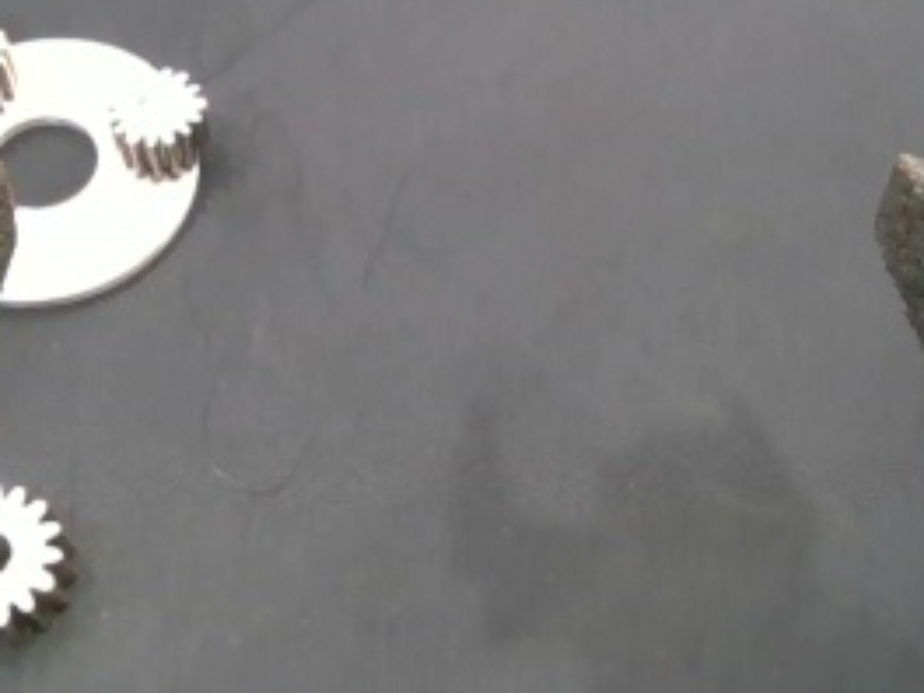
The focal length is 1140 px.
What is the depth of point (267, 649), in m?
0.414
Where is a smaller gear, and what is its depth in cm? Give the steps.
Position in the image: (159, 120)
Edge pixels: (125, 160), (200, 98)
Size in the image = √((200 - 125)² + (160 - 98)²) = 97 px
True size ≈ 4.2 cm
Depth = focal length × true size / size in the image = 1140 × 4.2 / 97 = 49.4 cm
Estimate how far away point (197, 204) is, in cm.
50.8
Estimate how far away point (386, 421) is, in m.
0.458
